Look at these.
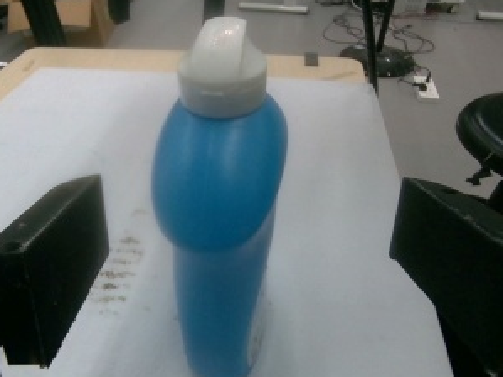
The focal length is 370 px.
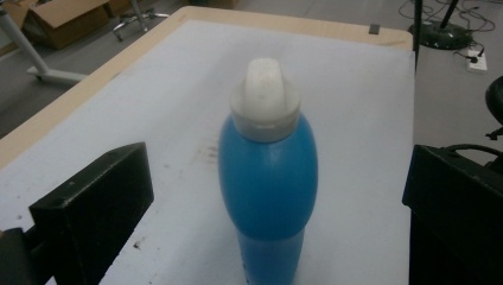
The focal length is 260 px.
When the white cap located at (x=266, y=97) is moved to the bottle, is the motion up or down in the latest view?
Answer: Down.
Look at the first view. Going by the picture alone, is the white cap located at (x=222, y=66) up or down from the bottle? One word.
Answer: Up.
